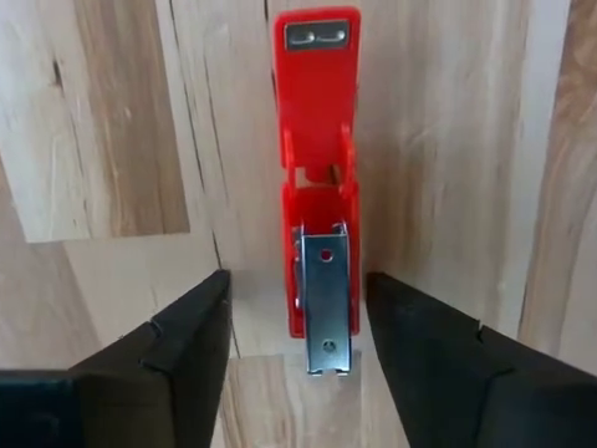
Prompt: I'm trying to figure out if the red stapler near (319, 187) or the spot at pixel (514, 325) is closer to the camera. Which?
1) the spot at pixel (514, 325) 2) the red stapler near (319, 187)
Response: 2

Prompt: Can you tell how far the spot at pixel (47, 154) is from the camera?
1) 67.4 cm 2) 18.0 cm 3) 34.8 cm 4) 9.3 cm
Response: 4

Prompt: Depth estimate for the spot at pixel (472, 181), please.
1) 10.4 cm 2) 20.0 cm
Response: 1

